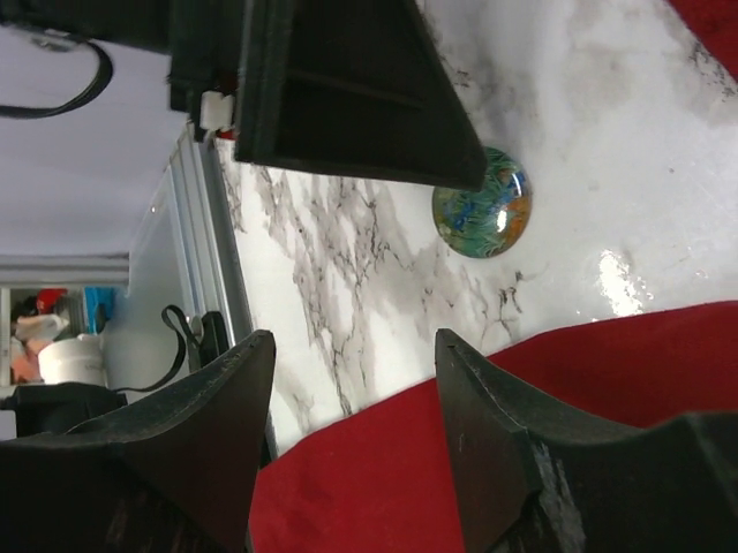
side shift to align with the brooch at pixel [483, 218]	Right: 2.0in.
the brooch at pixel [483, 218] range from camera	6.9in.
